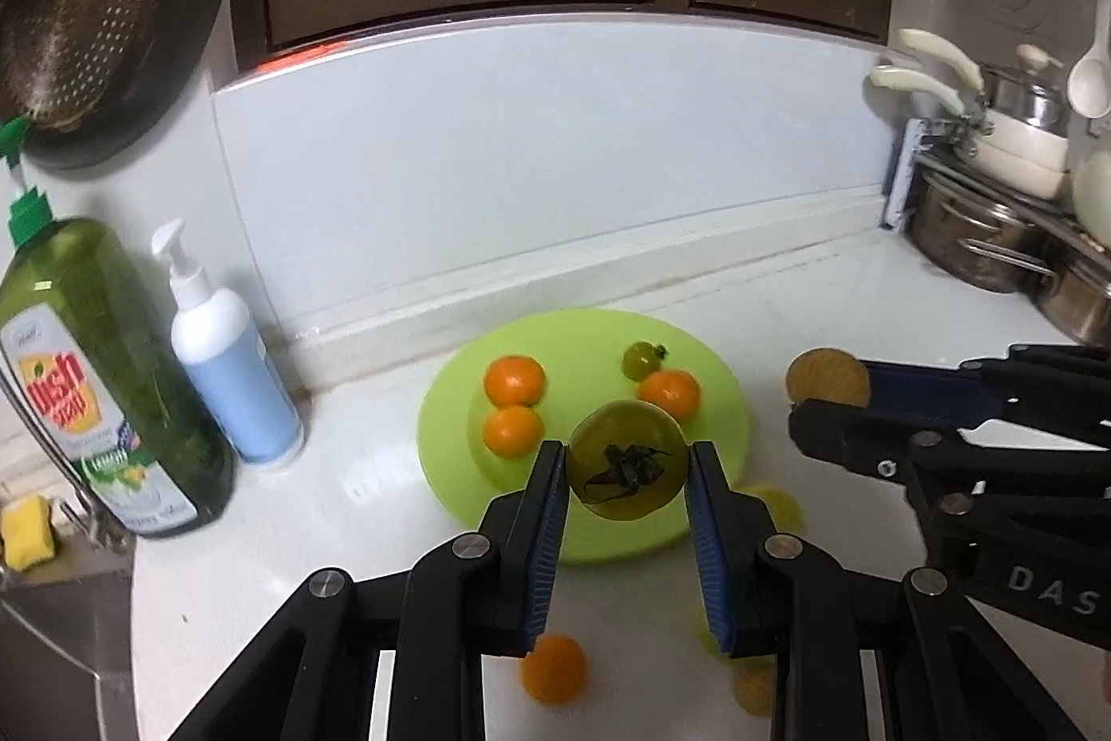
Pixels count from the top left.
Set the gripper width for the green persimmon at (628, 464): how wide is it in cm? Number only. 3
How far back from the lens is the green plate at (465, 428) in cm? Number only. 31
